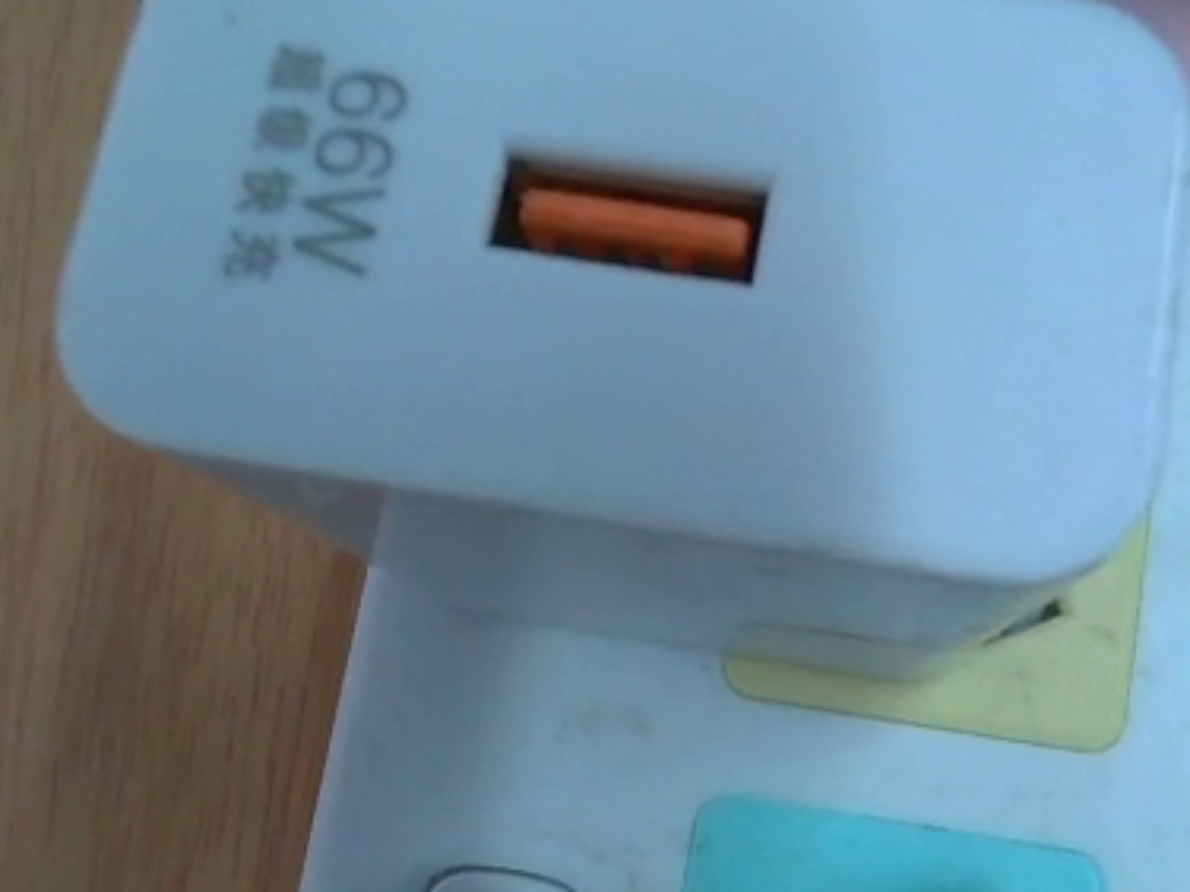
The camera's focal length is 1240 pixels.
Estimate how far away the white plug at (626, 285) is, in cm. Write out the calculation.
Physical span ≈ 4.9 cm
Opposite edges: (83, 211), (1162, 359)
Span in the image = √((1162 − 83)² + (359 − 211)²) = 1089 px
Distance from the camera = focal length × physical span / span in the image = 1240 × 4.9 / 1089 = 5.6 cm
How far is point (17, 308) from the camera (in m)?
0.14
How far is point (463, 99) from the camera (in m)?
0.06
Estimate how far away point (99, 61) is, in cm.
15.1
